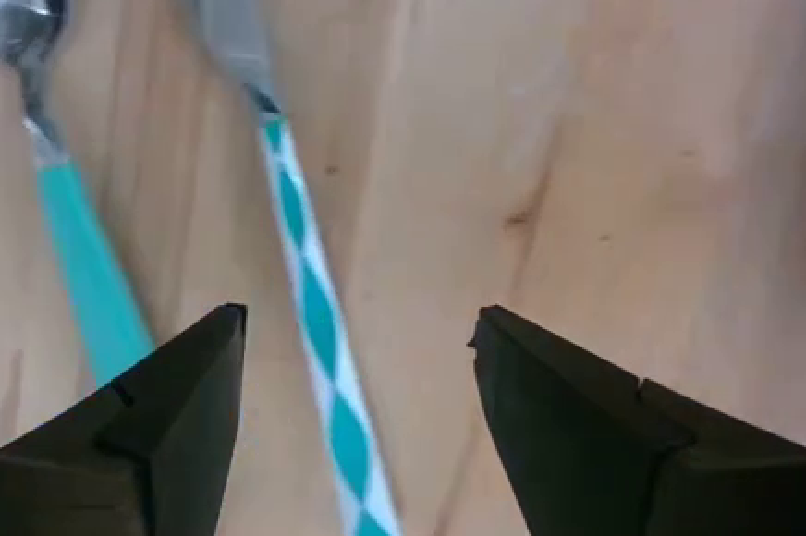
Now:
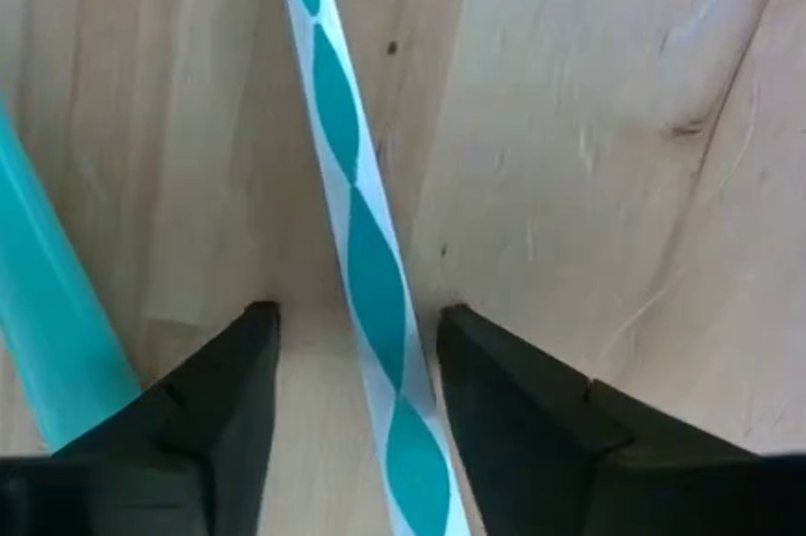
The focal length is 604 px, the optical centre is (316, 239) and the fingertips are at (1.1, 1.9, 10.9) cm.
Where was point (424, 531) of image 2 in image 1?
[352, 480]
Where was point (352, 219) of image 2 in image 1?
[302, 276]
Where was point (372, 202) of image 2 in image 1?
[315, 267]
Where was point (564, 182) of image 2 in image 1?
[443, 252]
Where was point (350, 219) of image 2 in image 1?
[300, 276]
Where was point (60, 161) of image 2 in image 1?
[125, 234]
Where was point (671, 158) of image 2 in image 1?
[510, 237]
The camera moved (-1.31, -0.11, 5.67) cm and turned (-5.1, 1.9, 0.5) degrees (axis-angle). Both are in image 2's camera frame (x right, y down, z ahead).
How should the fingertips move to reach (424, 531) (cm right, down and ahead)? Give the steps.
Same point in image 1: (352, 480)
Lens distortion: small
Without the rotation = (352, 480) rotated by (5.1, -1.9, -0.5) degrees = (333, 419)
Parallax in y = 419 - 531 = -112 px
Pixels from centre = 419 - 239 = 180 px
Depth = (focal length × move down - pixels from centre × move ahead) / parallax = (604 × (-0.11) - 180 × 5.67) / (-112) = (-66.44 - 1020.6) / (-112) = -1087.04 / (-112) = 9.7 cm
Right of the camera = (x - centre x) × depth / focal length = (424 - 316) × 9.7 / 604 = 1.7 cm
Down from the camera = (y - centre y) × depth / focal length = (531 - 239) × 9.7 / 604 = 4.7 cm
Offset = (right, down, depth) - fingertips = (1.7, 4.7, 9.7) - (1.1, 1.9, 10.9) = (0.6, 2.8, -1.2) cm
Between the fingers? no
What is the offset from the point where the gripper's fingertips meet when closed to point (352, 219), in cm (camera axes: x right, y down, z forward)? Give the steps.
Same point in image 1: (302, 276)
Lens distortion: small
Without the rotation = (302, 276) rotated by (5.1, -1.9, -0.5) degrees = (282, 222)
Parallax in x = 282 - 352 = -70 px
Pixels from centre = 282 - 316 = -34 px
Depth = (focal length × move right - pixels from centre × move ahead) / parallax = (604 × (-1.31) - (-34) × 5.67) / (-70) = (-791.24 - (-192.78)) / (-70) = -598.46 / (-70) = 8.5 cm
Right of the camera = (x - centre x) × depth / focal length = (352 - 316) × 8.5 / 604 = 0.5 cm
Down from the camera = (y - centre y) × depth / focal length = (219 - 239) × 8.5 / 604 = -0.3 cm
Offset = (right, down, depth) - fingertips = (0.5, -0.3, 8.5) - (1.1, 1.9, 10.9) = (-0.6, -2.2, -2.4) cm
Between the fingers? no
